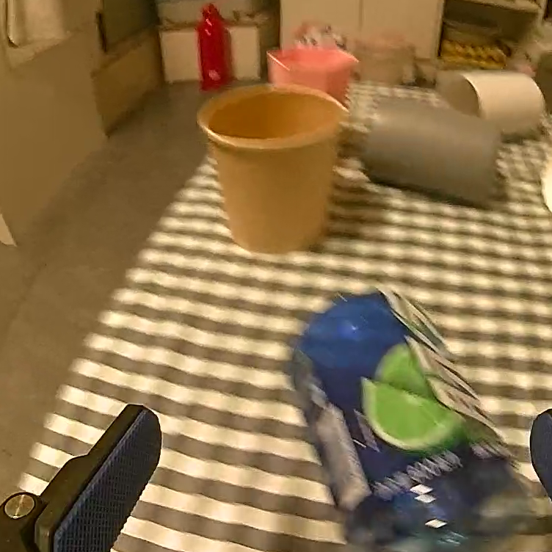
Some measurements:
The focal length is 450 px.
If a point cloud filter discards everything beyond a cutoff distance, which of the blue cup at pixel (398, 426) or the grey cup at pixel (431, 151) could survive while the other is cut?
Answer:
the blue cup
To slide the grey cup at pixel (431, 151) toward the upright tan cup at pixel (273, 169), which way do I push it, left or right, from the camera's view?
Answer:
left
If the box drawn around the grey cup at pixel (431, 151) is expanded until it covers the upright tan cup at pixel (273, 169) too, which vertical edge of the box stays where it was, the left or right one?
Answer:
right
